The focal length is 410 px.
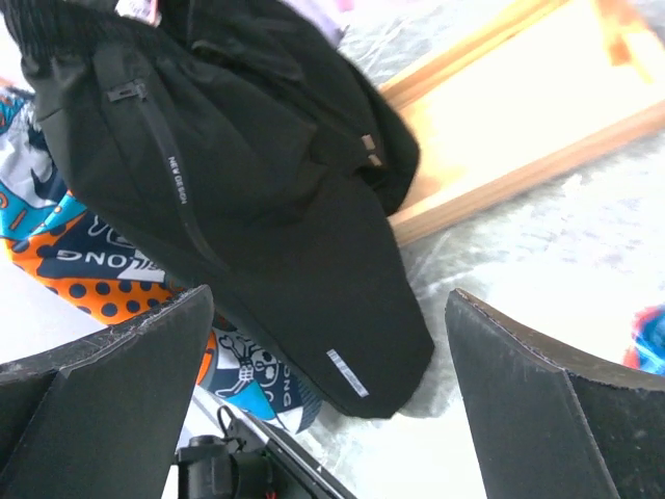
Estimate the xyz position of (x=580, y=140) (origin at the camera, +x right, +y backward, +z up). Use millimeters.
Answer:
(237, -402, 105)

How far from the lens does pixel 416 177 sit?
0.568m

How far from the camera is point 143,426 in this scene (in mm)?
100

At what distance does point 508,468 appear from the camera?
0.093 meters

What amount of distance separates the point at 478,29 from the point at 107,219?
0.503 m

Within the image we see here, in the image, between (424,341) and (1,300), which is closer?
(424,341)

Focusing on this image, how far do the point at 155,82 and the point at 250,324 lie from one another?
0.638 ft

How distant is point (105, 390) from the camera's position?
0.275 feet

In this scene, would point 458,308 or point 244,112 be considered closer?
point 458,308

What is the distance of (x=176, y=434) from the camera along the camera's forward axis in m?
0.119

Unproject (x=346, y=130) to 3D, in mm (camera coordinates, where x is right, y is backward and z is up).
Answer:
(6, -487, 139)

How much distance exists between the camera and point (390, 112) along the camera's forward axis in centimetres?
56.3

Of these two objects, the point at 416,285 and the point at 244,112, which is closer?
the point at 244,112

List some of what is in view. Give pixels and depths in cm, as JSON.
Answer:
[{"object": "orange-and-blue garment", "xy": [62, 260], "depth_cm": 32.2}, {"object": "shorts", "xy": [260, 208], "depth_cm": 35.7}]

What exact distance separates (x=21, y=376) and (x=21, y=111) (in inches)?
13.55

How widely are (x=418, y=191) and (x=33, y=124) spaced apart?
42.2cm

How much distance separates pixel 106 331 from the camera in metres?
0.100

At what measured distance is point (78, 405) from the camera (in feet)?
0.248
